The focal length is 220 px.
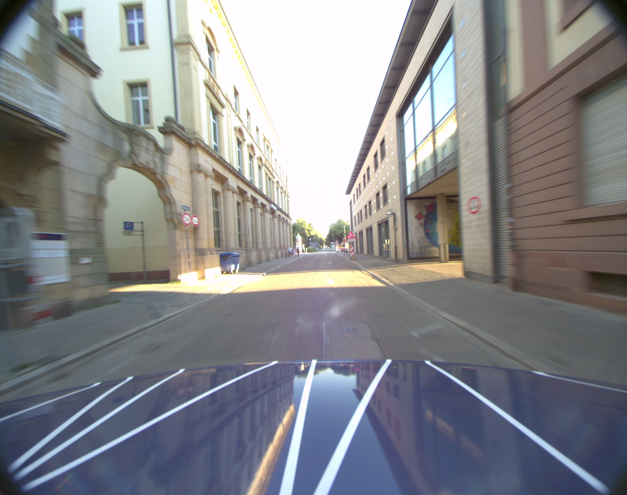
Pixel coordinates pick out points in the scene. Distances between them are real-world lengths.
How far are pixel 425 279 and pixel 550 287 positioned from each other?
171 inches

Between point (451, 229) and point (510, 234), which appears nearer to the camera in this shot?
point (510, 234)

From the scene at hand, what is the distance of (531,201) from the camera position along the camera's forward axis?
16.7 ft

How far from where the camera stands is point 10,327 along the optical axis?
4620 mm

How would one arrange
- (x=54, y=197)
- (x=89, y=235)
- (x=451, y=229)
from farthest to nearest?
(x=451, y=229), (x=89, y=235), (x=54, y=197)

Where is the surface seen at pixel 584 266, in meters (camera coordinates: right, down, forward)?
(5.00, 0.31, 4.09)

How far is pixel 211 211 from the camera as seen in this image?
1235 cm

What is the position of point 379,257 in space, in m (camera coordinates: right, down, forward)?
(6.06, 0.66, 20.54)

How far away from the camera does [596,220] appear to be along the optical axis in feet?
12.6

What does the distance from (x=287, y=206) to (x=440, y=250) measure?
96.7 ft

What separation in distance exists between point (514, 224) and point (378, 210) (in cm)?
1453

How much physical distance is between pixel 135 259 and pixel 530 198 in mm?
15918

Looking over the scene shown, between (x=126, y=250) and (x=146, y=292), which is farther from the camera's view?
(x=126, y=250)

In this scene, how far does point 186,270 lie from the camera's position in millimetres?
10716

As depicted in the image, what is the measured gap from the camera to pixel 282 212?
33314mm

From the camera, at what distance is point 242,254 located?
18.0 metres

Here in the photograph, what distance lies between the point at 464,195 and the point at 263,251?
17916mm

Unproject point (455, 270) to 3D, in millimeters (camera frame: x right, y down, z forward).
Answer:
(6876, 991, 10742)

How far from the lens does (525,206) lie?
5.28 m

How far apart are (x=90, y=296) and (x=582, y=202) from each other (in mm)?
11900

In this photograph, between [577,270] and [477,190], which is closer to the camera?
[577,270]

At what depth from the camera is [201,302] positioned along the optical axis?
24.5 feet

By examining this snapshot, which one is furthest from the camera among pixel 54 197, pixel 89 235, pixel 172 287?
pixel 172 287
